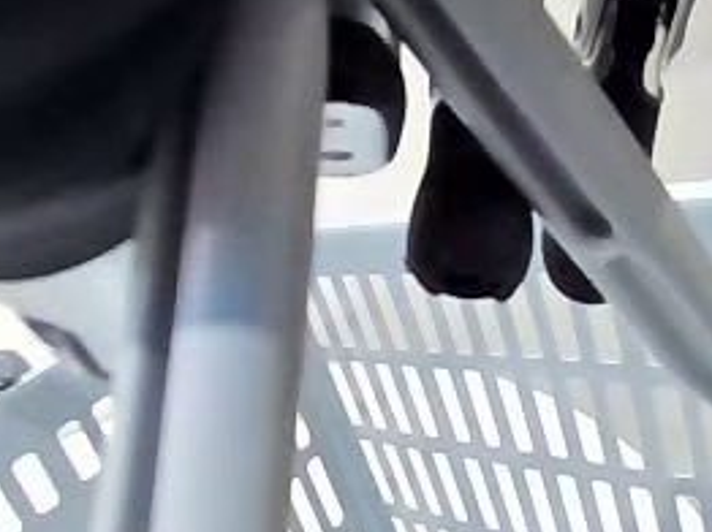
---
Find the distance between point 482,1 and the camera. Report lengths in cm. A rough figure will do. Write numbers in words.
six centimetres
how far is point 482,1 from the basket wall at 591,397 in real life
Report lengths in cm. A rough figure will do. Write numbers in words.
twenty-six centimetres
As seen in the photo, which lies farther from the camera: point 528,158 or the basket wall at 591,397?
the basket wall at 591,397
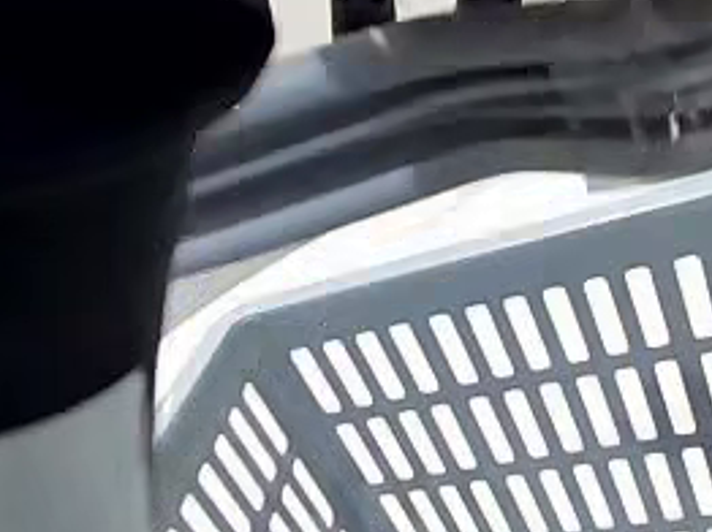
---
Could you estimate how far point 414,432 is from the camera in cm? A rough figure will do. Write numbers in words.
thirty-four centimetres
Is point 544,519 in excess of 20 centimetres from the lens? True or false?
true
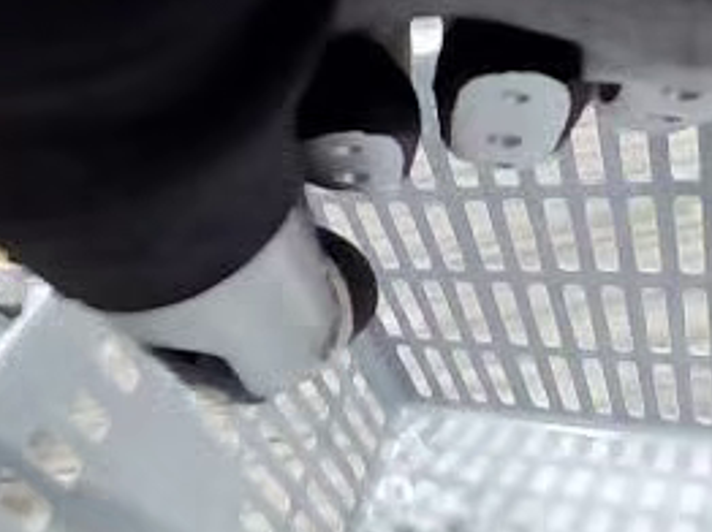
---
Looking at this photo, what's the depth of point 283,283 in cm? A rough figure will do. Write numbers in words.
nine centimetres
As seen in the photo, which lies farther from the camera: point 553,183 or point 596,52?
point 553,183
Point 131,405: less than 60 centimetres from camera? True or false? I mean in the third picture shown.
true
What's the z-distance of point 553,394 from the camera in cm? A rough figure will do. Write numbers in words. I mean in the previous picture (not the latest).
thirty-two centimetres
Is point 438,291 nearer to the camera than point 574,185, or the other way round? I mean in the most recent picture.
point 574,185
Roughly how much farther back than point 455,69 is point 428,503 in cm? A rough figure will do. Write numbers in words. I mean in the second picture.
twenty-eight centimetres
